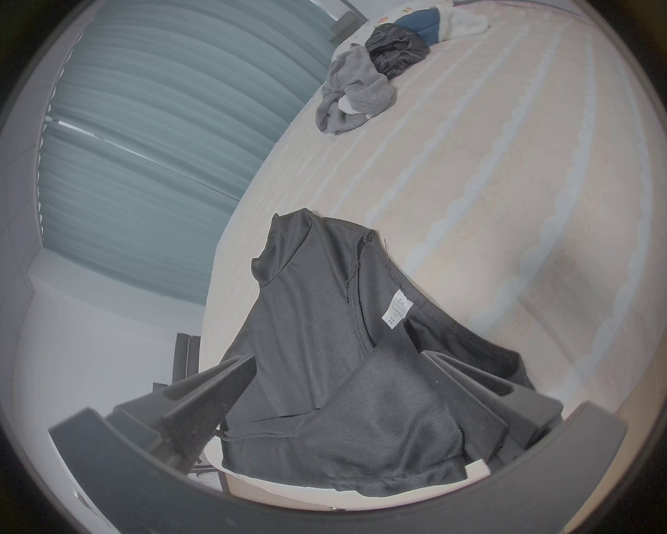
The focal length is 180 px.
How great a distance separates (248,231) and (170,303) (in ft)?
7.365

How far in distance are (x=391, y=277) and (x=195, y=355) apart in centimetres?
244.5

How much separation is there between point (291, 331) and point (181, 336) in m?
2.414

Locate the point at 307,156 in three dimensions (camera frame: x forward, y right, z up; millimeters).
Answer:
(430, -69, 293)

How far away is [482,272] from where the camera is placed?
112mm

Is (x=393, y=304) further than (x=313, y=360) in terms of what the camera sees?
No

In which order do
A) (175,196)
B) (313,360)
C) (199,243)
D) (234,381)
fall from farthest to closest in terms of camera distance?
(199,243) > (175,196) > (313,360) > (234,381)

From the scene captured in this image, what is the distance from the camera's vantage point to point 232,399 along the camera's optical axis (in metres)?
0.064

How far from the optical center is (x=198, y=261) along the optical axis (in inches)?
68.49

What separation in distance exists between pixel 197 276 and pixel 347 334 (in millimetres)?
2371

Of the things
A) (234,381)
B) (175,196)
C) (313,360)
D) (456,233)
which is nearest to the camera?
(234,381)

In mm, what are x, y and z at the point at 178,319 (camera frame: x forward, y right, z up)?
(1803, -1972, -662)

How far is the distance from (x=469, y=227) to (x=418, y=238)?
47 mm

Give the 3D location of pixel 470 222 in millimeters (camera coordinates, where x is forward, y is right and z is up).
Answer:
(127, 116, 38)

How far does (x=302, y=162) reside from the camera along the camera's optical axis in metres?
0.448

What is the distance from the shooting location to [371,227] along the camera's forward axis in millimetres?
204

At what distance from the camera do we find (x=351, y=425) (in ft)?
0.419

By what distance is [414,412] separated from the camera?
0.103 meters

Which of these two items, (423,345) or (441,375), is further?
(423,345)

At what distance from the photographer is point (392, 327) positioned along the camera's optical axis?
0.478 feet

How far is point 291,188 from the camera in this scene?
1.421ft

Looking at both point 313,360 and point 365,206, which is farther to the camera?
point 365,206

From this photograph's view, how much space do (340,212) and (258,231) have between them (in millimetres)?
368
